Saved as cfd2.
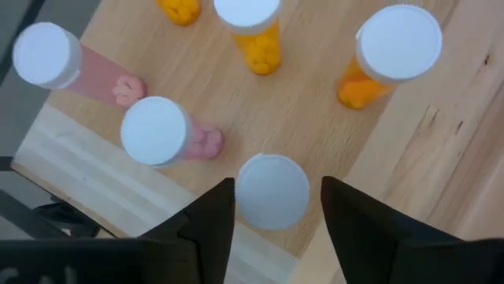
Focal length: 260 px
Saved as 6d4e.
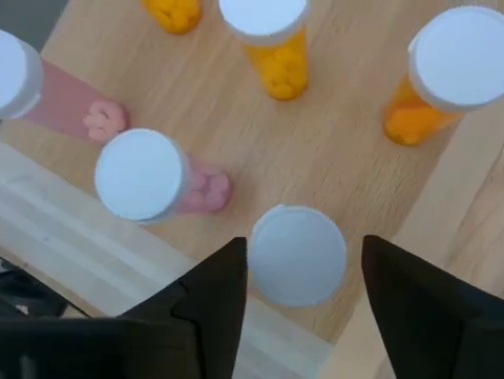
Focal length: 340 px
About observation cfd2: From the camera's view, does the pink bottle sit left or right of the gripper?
left

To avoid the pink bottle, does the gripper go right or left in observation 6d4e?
right

